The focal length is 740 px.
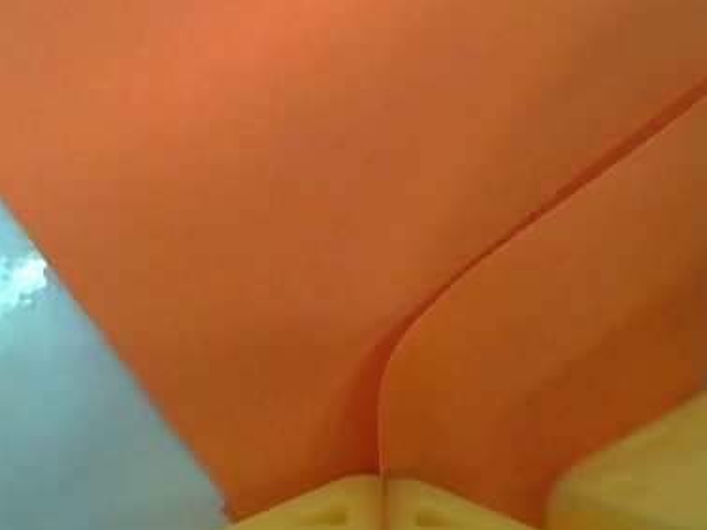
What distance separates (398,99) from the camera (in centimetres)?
8.9

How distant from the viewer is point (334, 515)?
0.270ft

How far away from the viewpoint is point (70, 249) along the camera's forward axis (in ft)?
0.271

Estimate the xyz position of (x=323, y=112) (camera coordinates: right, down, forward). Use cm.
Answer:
(-0.4, -1.8, 8.7)

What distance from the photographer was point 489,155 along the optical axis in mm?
93

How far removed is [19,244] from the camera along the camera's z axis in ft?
0.266

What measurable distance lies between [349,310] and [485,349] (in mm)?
19

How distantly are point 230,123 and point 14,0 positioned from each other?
26mm

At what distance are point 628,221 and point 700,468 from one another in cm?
3.4

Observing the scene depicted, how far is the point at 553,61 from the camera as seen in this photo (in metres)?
0.093

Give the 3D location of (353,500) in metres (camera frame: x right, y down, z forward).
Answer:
(0.000, 0.026, 0.084)

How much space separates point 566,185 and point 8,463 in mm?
74

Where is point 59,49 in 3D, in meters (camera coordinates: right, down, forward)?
(-0.032, -0.023, 0.080)

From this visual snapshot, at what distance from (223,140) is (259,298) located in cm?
1.9

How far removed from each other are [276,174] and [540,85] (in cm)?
3.6

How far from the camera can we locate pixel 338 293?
90 millimetres

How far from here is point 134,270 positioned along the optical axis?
3.33 inches

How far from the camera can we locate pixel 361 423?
0.304 feet
